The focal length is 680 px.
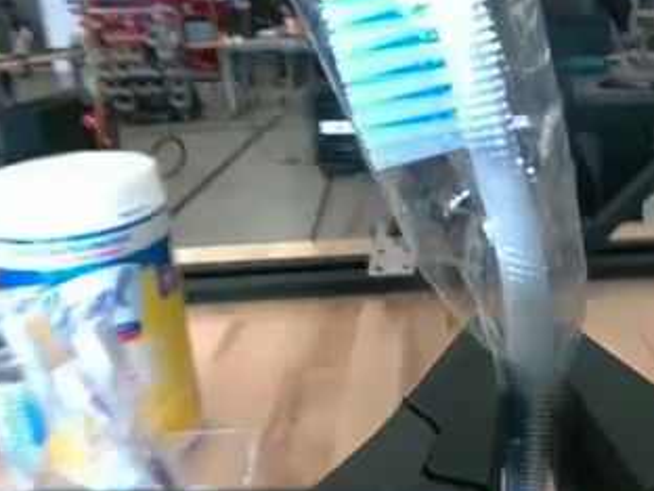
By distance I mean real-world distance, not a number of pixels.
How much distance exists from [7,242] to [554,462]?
1.410ft

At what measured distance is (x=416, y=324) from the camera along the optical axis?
70.7 centimetres

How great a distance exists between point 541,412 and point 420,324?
2.052 feet

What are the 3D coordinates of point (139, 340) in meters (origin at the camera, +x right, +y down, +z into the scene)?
(-0.120, 0.063, 0.483)

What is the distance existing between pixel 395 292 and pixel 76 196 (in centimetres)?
42.0

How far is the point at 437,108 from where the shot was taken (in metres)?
0.084

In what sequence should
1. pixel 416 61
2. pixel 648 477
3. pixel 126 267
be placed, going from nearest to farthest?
1. pixel 648 477
2. pixel 416 61
3. pixel 126 267

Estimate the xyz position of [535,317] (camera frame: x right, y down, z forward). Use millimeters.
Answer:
(27, 10, 86)

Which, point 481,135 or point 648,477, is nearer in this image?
point 648,477

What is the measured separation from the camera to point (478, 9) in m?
0.080

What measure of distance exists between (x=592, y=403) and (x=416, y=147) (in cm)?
3.8

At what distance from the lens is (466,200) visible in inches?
3.44

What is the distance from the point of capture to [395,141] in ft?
0.285

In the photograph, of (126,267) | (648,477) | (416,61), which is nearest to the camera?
(648,477)

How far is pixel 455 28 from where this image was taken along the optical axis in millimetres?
81

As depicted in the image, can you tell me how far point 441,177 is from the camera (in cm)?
8.8

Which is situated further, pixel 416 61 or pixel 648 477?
pixel 416 61

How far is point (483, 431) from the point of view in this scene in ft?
0.224

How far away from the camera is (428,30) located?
81mm

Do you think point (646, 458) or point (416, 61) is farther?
point (416, 61)

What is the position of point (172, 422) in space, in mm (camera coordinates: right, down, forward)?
(-105, 125, 511)

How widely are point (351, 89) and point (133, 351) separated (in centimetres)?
42.6
